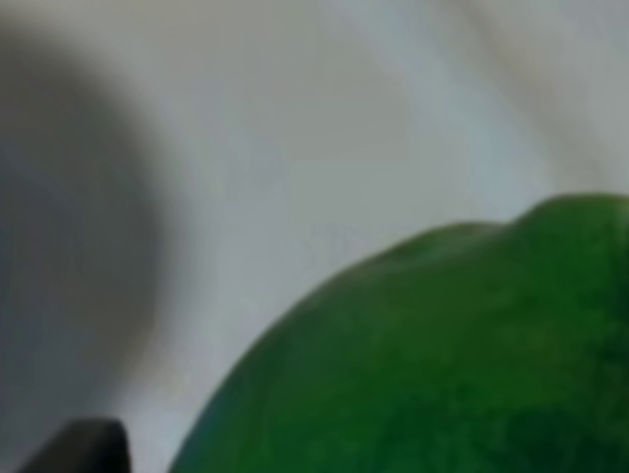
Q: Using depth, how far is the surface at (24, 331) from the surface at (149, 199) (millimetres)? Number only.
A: 44
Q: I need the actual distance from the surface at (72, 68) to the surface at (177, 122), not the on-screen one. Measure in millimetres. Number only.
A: 28
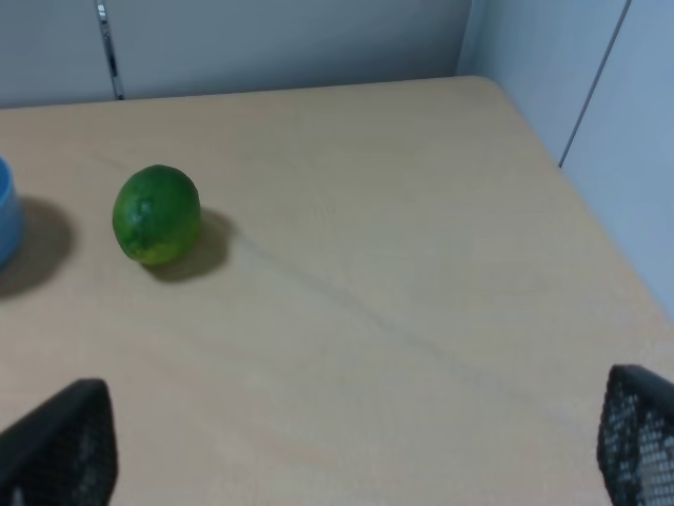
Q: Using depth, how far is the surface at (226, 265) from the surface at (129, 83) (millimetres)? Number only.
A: 276
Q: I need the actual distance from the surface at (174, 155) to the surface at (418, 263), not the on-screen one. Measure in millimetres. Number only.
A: 250
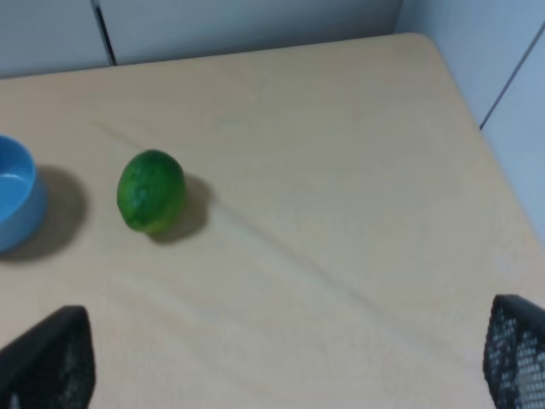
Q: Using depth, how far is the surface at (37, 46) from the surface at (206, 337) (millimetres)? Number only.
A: 395
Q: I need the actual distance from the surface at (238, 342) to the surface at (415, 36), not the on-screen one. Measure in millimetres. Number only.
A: 453
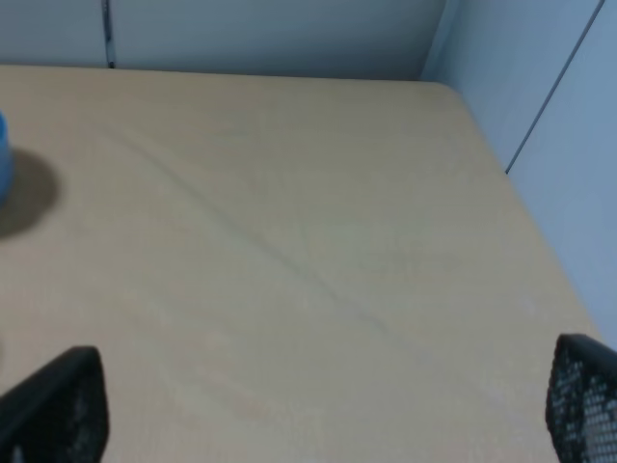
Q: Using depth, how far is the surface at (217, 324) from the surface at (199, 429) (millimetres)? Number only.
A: 82
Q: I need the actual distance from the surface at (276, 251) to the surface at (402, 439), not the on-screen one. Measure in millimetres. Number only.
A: 185
